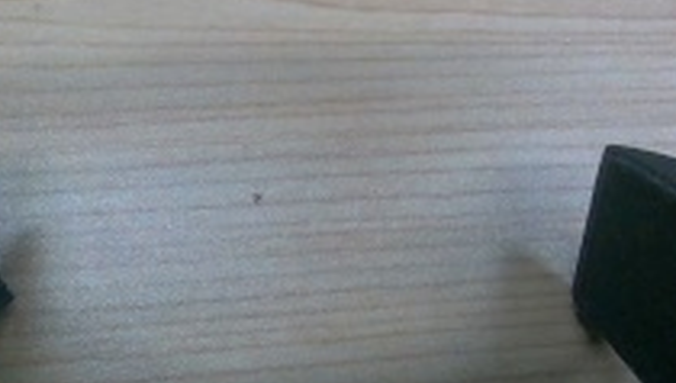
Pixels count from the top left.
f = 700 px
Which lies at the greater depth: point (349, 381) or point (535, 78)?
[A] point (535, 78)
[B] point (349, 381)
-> A
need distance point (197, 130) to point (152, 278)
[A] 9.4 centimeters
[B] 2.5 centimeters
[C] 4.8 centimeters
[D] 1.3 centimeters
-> B
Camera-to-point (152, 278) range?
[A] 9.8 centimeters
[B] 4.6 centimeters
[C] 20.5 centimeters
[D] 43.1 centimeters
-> A
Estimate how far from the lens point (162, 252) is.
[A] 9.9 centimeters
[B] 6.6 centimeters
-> A
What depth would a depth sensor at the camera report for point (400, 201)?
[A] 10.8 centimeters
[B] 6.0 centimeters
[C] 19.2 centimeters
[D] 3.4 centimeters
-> A
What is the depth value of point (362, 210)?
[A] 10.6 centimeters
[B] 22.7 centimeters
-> A
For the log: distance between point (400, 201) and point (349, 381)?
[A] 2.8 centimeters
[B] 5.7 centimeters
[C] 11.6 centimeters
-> A
